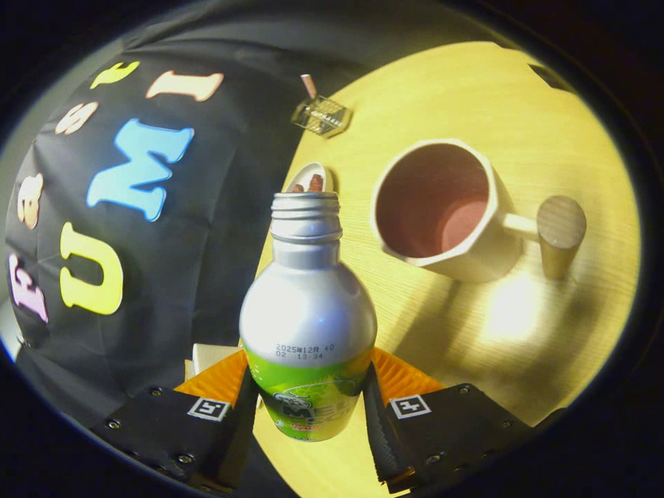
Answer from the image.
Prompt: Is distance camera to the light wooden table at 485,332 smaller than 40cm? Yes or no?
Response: Yes

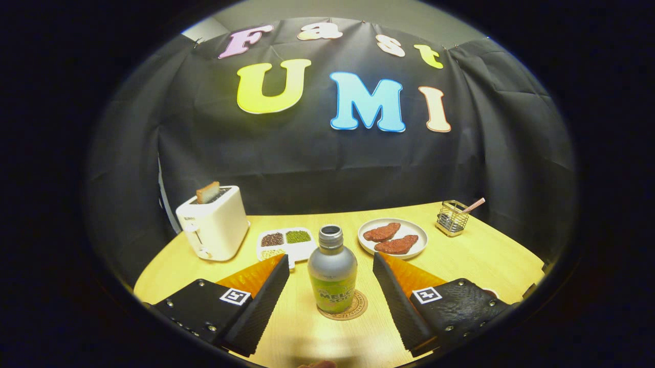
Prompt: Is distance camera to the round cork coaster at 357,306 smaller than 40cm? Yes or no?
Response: Yes

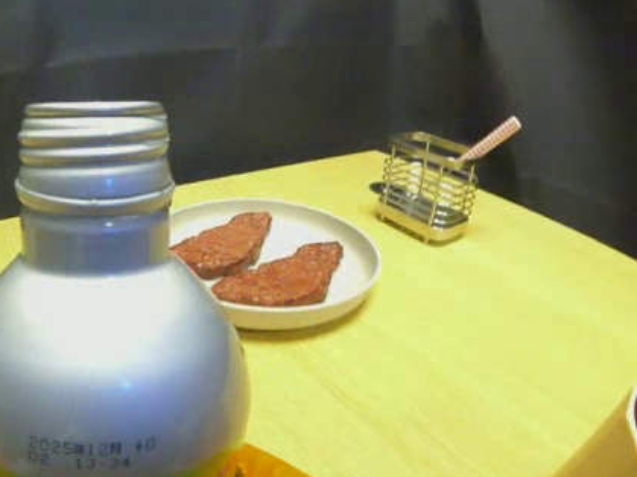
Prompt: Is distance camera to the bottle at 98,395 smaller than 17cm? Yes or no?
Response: Yes

